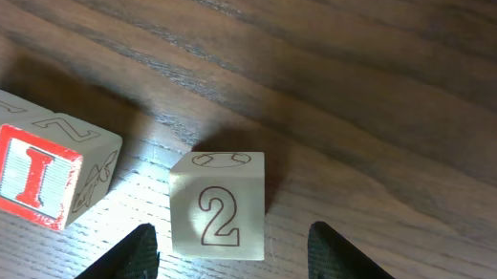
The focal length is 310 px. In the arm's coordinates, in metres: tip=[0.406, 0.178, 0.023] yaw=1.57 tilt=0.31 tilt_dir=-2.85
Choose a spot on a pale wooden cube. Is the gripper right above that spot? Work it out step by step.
Pale wooden cube: at (57, 152)
Where the gripper would land: (229, 240)
Offset right in the picture ≈ -0.055 m
Offset up in the picture ≈ 0.028 m
Picture right, in the arm's axes = (cos(yaw), sin(yaw)) = (cos(1.57), sin(1.57)) = (0.001, 1.000)
Picture up, in the arm's axes = (-sin(yaw), cos(yaw)) = (-1.000, 0.001)
Move = offset right × picture right + offset up × picture up = -0.055 × (0.001, 1.000) + 0.028 × (-1.000, 0.001) = (-0.028, -0.055) m
Goal = tip + move = (0.406, 0.178) + (-0.028, -0.055) = (0.378, 0.123) m
Length of the move = √((-0.028)² + (-0.055)²) = 0.062 m
Lined up (within 0.02 m)? 0.062 ≥ 0.02, so no
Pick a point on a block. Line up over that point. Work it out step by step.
Block: at (217, 179)
Where the gripper would land: (229, 240)
Offset right in the picture ≈ -0.003 m
Offset up in the picture ≈ 0.020 m
Picture right, in the arm's axes = (cos(yaw), sin(yaw)) = (cos(1.57), sin(1.57)) = (0.001, 1.000)
Picture up, in the arm's axes = (-sin(yaw), cos(yaw)) = (-1.000, 0.001)
Move = offset right × picture right + offset up × picture up = -0.003 × (0.001, 1.000) + 0.020 × (-1.000, 0.001) = (-0.020, -0.003) m
Goal = tip + move = (0.406, 0.178) + (-0.020, -0.003) = (0.386, 0.175) m
Length of the move = √((-0.020)² + (-0.003)²) = 0.02022 m
Lined up before the move (within 0.02 m)? 0.02022 ≥ 0.02, so no
